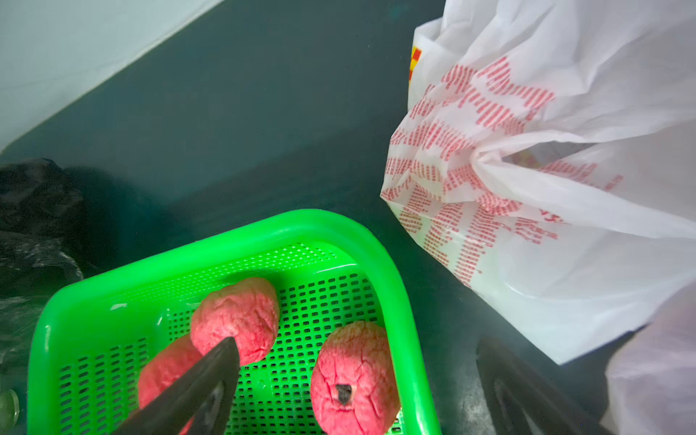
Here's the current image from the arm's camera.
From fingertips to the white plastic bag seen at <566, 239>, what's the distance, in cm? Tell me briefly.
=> 13.5 centimetres, roughly.
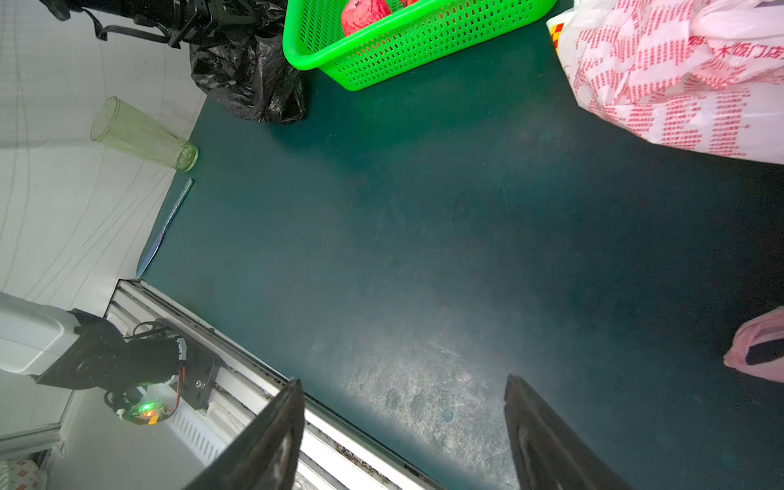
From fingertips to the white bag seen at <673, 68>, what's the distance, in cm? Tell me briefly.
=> 28.2 centimetres, roughly.
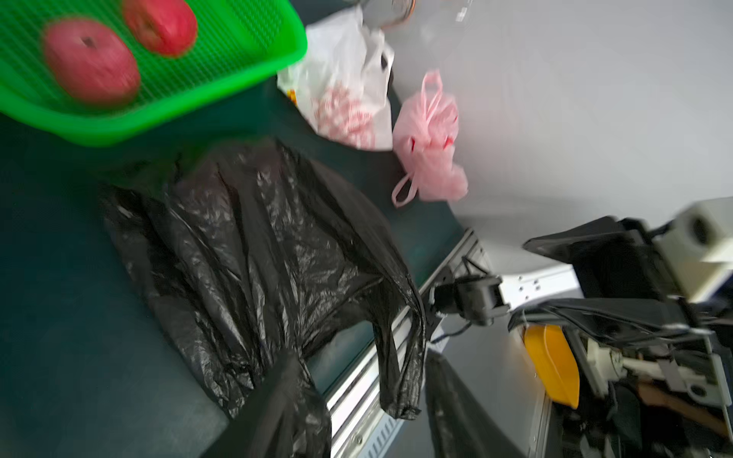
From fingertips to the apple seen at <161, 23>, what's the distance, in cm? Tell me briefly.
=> 42.7 centimetres, roughly.
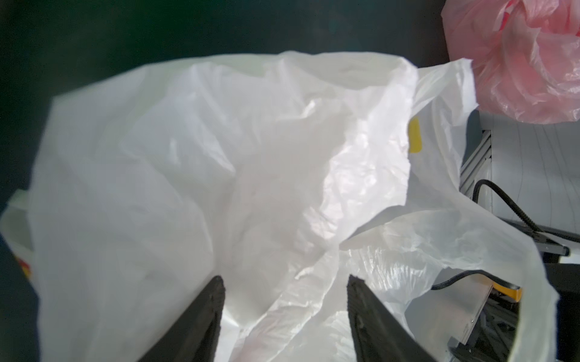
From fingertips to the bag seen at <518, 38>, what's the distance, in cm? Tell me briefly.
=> 35.6 centimetres, roughly.
